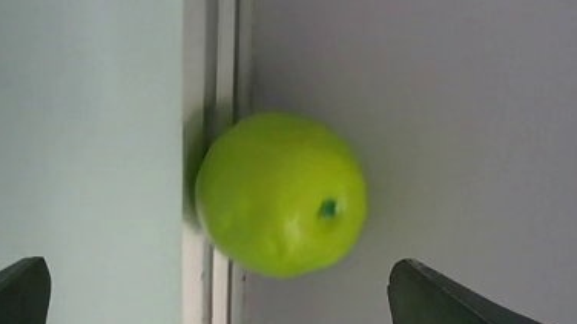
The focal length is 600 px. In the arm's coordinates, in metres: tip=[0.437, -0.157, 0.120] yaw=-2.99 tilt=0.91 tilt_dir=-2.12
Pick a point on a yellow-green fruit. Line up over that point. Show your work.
Yellow-green fruit: pixel (281, 198)
Going straight down, the gripper lands at: (50, 196)
Offset right in the picture ≈ 0.082 m
Offset up in the picture ≈ -0.006 m
Picture right, in the arm's axes = (cos(yaw), sin(yaw)) = (cos(-2.99), sin(-2.99)) = (-0.989, -0.151)
Picture up, in the arm's axes = (-sin(yaw), cos(yaw)) = (0.151, -0.989)
Move = offset right * picture right + offset up * picture up = 0.082 * (-0.989, -0.151) + (-0.006) * (0.151, -0.989) = (-0.082, -0.006) m
Goal = tip + move = (0.437, -0.157) + (-0.082, -0.006) = (0.355, -0.163) m
Length of the move = sqrt((-0.082)^2 + (-0.006)^2) = 0.082 m
Lined up before moving (within 0.02 m)? 0.082 >= 0.02, so no
